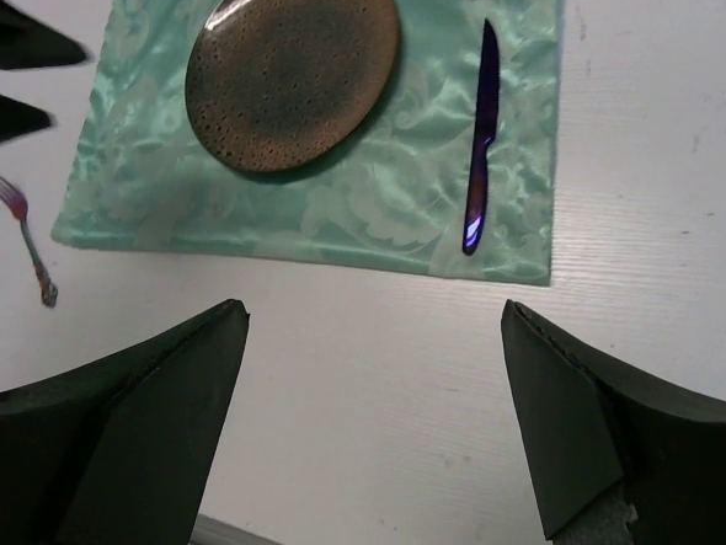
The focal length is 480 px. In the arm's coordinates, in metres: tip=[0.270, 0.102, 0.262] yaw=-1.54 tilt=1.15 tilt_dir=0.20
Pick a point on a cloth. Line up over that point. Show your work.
Cloth: pixel (382, 206)
Going straight down, the gripper lands at: (500, 346)
Gap right in the image ≈ -0.098 m
Gap up in the image ≈ 0.124 m
Image right, in the arm's axes = (cos(yaw), sin(yaw)) = (cos(-1.54), sin(-1.54)) = (0.031, -1.000)
Image up, in the arm's axes = (-sin(yaw), cos(yaw)) = (1.000, 0.031)
Move = gap right × image right + gap up × image up = -0.098 × (0.031, -1.000) + 0.124 × (1.000, 0.031) = (0.121, 0.102) m
Target = tip + move = (0.270, 0.102) + (0.121, 0.102) = (0.391, 0.204) m
Distance to move = √(0.121² + 0.102²) = 0.158 m
Already lined up (within 0.02 m)? 0.158 ≥ 0.02, so no
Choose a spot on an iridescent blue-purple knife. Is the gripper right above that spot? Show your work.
Iridescent blue-purple knife: pixel (487, 95)
Going straight down, the gripper lands at: (500, 346)
Gap right in the image ≈ 0.001 m
Gap up in the image ≈ 0.213 m
Image right, in the arm's axes = (cos(yaw), sin(yaw)) = (cos(-1.54), sin(-1.54)) = (0.031, -1.000)
Image up, in the arm's axes = (-sin(yaw), cos(yaw)) = (1.000, 0.031)
Move = gap right × image right + gap up × image up = 0.001 × (0.031, -1.000) + 0.213 × (1.000, 0.031) = (0.213, 0.006) m
Target = tip + move = (0.270, 0.102) + (0.213, 0.006) = (0.483, 0.108) m
Distance to move = √(0.213² + 0.006²) = 0.213 m
Lined up (within 0.02 m)? 0.213 ≥ 0.02, so no
